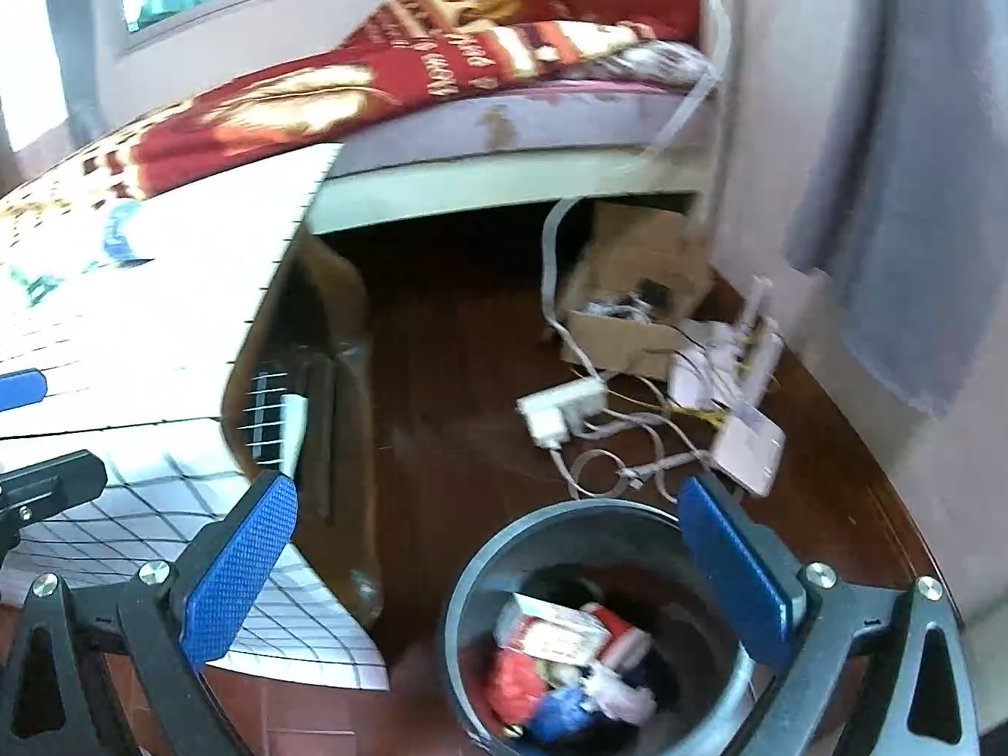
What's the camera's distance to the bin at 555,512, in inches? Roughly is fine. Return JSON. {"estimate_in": 14}
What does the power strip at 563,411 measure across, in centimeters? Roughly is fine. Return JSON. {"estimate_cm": 9}
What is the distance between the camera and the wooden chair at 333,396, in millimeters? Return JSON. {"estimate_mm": 691}
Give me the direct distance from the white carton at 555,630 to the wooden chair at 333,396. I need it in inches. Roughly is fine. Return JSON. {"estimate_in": 19}
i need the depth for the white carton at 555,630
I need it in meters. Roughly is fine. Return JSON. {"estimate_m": 0.39}
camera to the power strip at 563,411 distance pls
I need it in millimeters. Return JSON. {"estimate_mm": 694}
